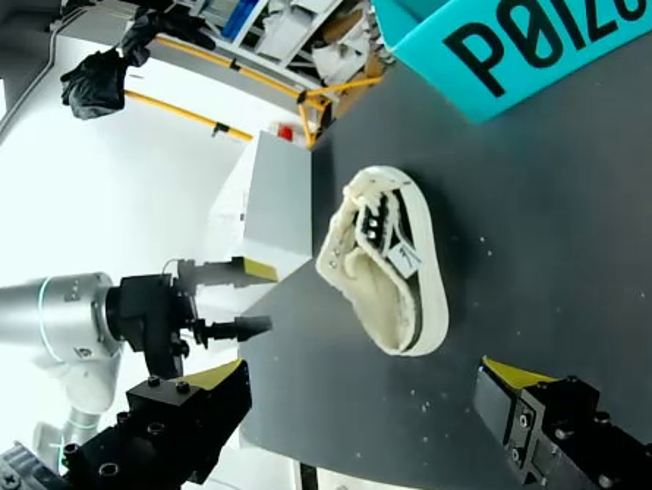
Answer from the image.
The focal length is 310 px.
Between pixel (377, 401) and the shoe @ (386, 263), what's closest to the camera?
The shoe @ (386, 263)
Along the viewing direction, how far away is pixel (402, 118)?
46.2 centimeters
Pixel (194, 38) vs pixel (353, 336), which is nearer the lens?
Pixel (353, 336)
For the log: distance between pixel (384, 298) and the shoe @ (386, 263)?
5.8 centimeters
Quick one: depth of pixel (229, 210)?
89.7 centimeters
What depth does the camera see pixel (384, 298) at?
33.3 centimeters
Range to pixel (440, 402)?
27.9 centimeters
